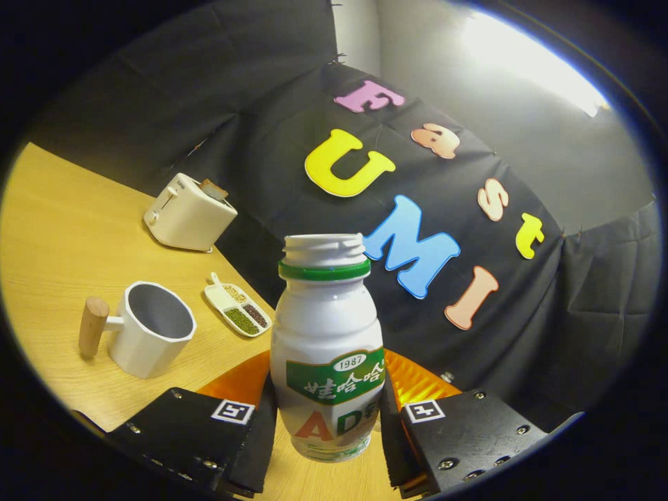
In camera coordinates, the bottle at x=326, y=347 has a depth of 8.1cm.
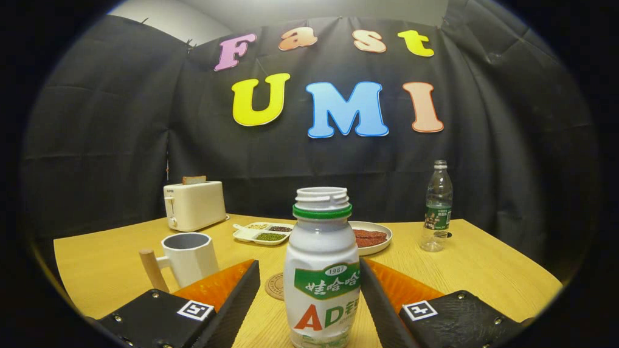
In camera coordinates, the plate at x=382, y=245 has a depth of 37.2cm.
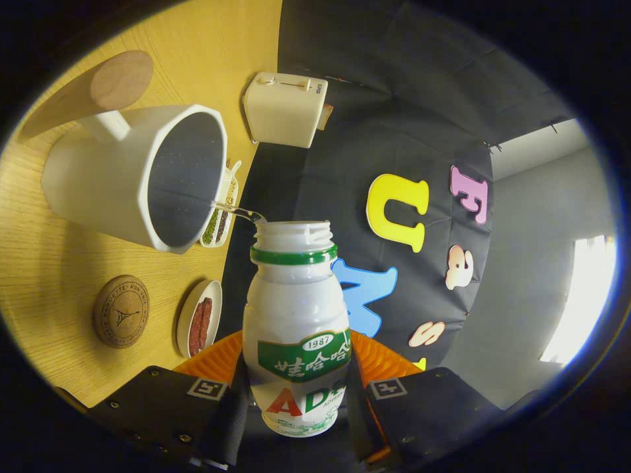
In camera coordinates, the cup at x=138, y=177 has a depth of 4.4cm.
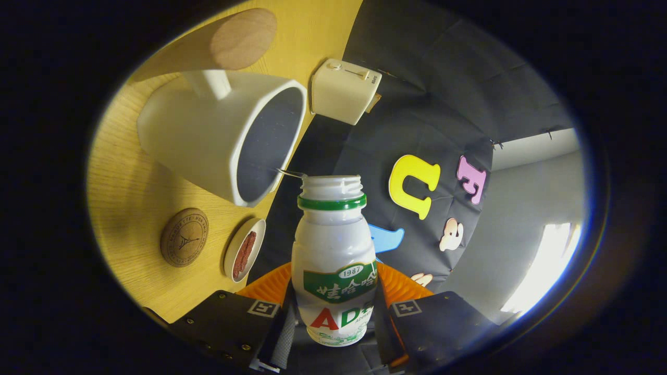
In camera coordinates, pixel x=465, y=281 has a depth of 92.9cm.
